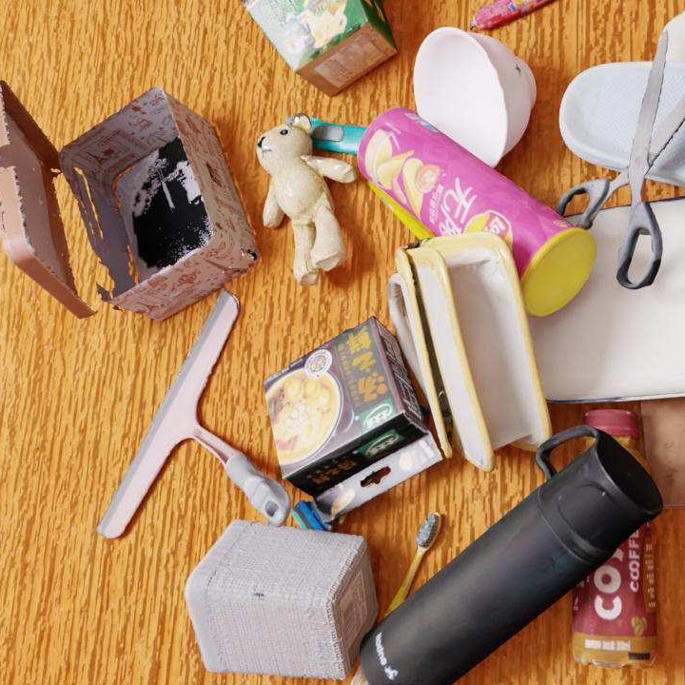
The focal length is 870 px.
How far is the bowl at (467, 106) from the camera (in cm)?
71.3
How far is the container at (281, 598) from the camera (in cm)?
66.2
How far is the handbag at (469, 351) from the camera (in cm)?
65.6
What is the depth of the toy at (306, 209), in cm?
75.9
